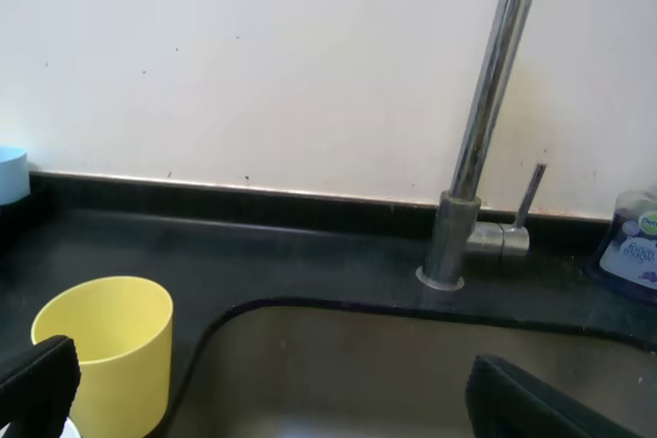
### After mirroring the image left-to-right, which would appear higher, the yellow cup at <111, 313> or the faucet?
The faucet

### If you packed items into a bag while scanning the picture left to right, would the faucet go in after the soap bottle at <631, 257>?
No

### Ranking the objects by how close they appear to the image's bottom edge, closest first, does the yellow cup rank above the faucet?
Yes

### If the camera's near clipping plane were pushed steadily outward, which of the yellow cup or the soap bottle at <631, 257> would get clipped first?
The yellow cup

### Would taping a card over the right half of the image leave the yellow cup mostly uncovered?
Yes

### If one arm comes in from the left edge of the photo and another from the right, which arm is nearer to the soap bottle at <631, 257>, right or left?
Right

